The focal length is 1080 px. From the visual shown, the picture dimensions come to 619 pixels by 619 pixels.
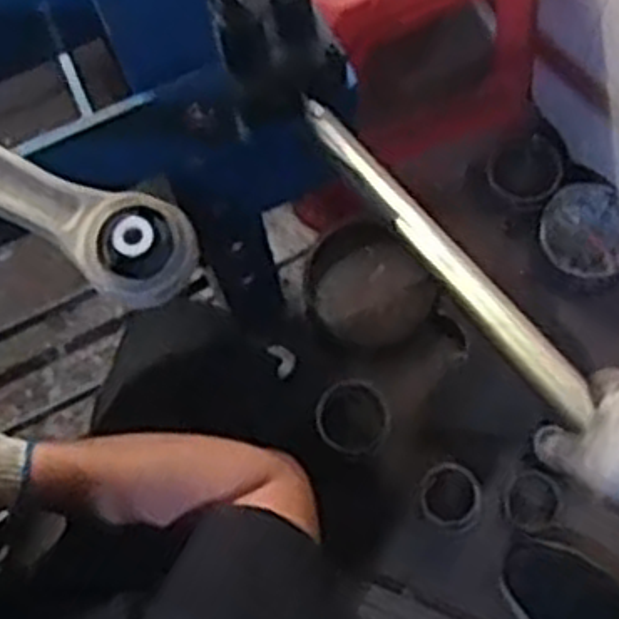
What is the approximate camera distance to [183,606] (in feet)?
2.19

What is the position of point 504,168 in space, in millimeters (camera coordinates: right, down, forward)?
(244, -177, 1329)

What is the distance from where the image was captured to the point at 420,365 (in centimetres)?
130.6

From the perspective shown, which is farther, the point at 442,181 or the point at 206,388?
the point at 442,181

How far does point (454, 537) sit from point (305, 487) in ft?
1.57

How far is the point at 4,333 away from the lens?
137.0 cm

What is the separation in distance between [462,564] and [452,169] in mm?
467

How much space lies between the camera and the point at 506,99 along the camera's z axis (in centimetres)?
131.6

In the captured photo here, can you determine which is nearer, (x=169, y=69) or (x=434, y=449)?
(x=169, y=69)

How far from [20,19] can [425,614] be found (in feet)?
2.55

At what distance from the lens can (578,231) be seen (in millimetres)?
1299

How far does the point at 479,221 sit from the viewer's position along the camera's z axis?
1322 mm

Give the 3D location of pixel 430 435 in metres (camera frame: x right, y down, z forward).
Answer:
(0.144, 0.146, 1.285)

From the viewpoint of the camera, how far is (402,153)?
1.33 m

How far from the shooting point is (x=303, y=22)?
2.860 feet

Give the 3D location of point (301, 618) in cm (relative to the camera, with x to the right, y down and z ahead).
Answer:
(-0.3, 19.1, 70.2)

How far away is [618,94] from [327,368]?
455 millimetres

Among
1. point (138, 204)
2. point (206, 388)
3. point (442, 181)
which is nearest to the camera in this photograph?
point (138, 204)

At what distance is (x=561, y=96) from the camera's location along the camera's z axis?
4.182ft

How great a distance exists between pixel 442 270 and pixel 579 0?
1.576 feet

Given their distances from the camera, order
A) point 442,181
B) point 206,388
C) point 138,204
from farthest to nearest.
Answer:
1. point 442,181
2. point 206,388
3. point 138,204

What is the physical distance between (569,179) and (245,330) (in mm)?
444
